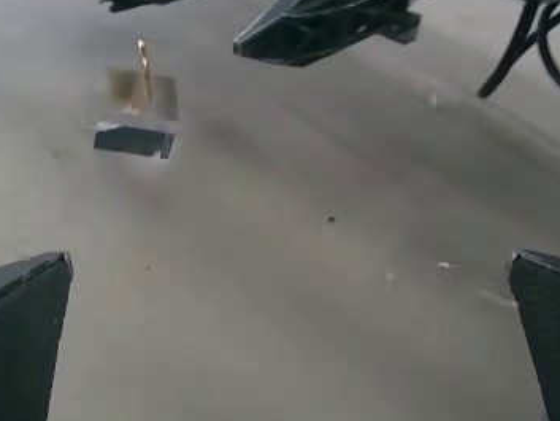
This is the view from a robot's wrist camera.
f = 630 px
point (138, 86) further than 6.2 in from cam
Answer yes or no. yes
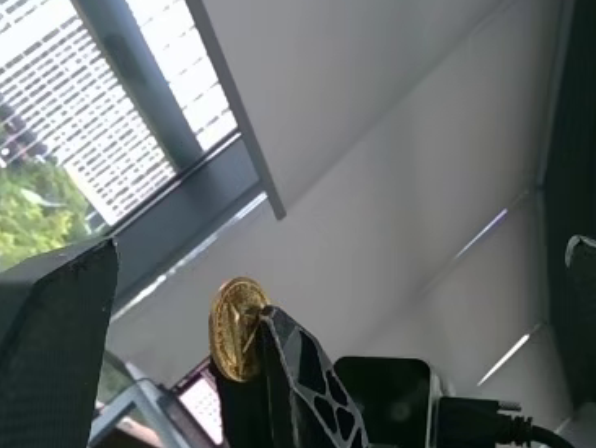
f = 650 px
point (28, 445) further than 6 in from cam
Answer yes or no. no
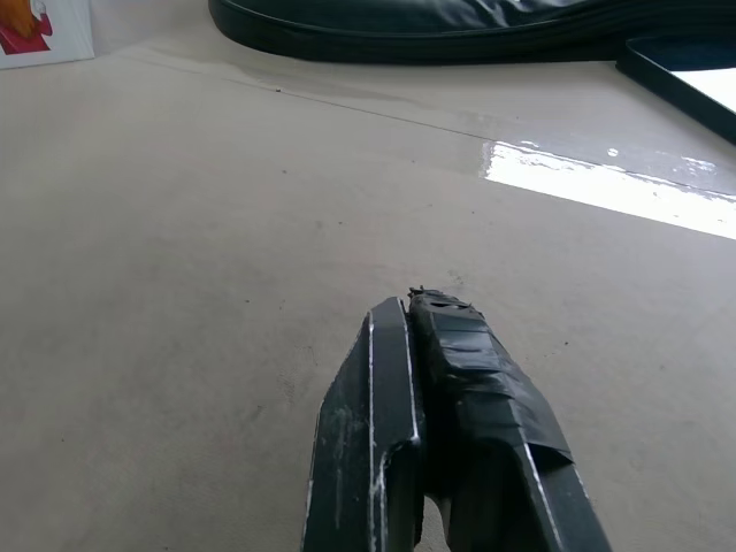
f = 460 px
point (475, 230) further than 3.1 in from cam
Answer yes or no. yes
